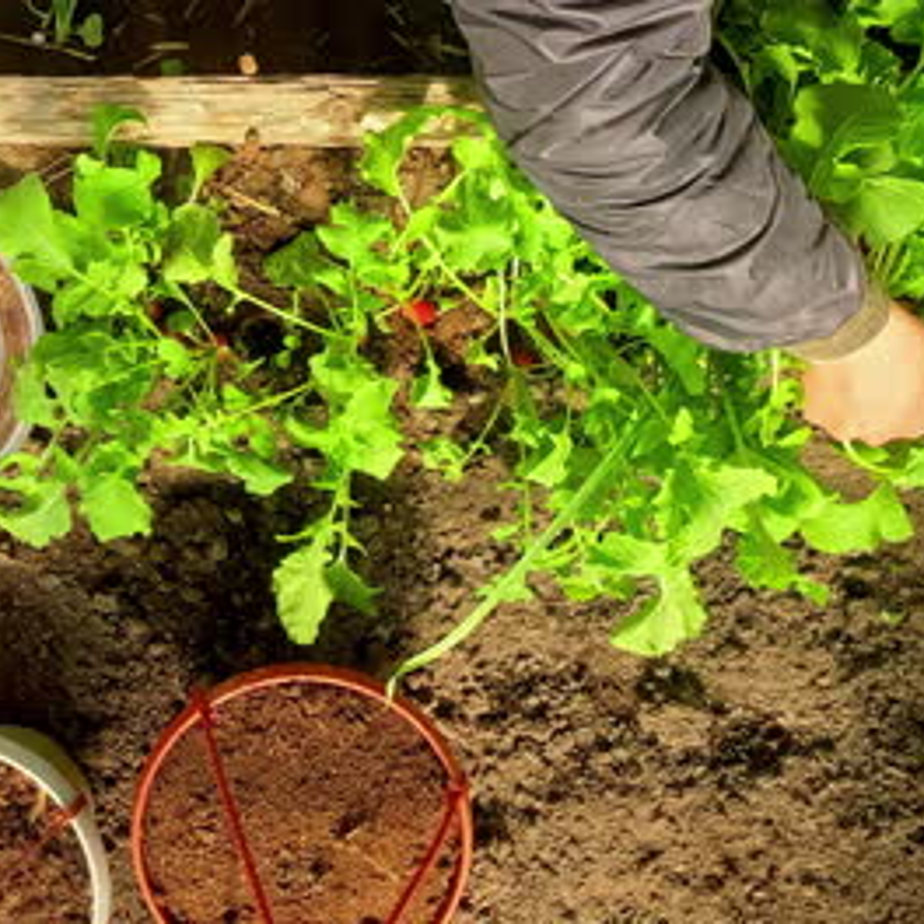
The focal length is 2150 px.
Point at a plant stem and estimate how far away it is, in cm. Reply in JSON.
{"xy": [526, 558], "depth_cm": 135.4}
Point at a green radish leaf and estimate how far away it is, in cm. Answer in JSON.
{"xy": [859, 523], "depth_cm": 138.5}
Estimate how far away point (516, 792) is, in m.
1.642
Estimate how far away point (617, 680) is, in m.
1.641
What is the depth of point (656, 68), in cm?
110.4
